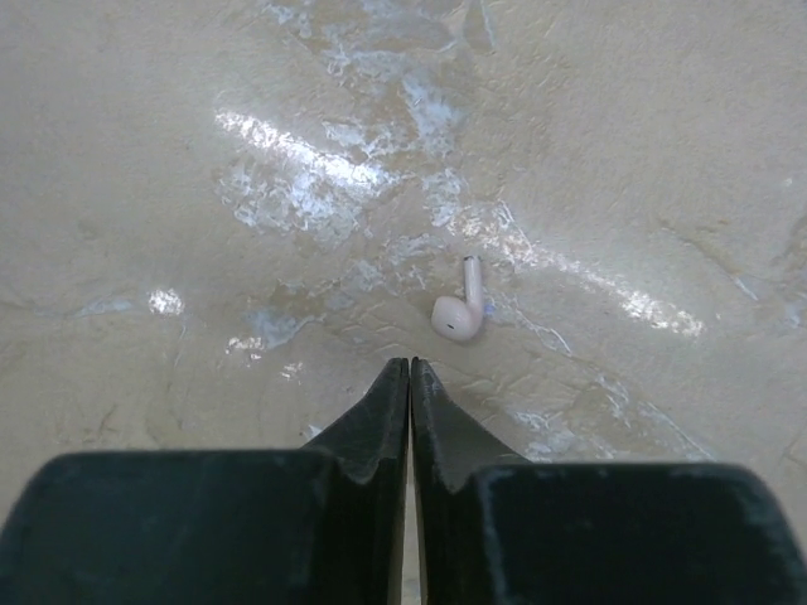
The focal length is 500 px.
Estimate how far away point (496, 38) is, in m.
0.18
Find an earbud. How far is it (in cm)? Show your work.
Position in the image: (455, 318)
Edge pixels: (446, 337), (481, 268)
Apparent size = sqrt((481 - 446)^2 + (337 - 268)^2) = 77 px
True size ≈ 2.8 cm
Depth = focal length * true size / apparent size = 500 * 2.8 / 77 = 18.2 cm
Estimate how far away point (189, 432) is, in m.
0.20
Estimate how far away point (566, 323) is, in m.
0.18
